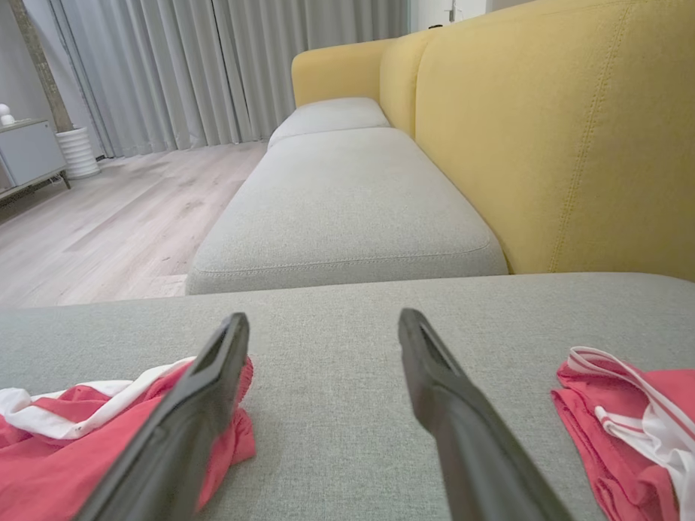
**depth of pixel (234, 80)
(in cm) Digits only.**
336.7

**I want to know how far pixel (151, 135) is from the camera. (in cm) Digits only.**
353.4

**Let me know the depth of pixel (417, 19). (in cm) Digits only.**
285.8

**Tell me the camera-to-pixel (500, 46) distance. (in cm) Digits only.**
72.8

